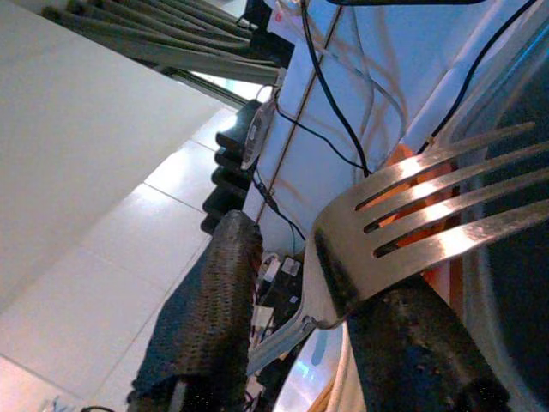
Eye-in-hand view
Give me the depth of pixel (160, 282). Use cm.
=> 91.7
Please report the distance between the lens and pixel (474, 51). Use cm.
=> 40.2
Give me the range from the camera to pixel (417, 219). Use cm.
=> 7.7
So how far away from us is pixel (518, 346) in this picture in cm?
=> 19.7
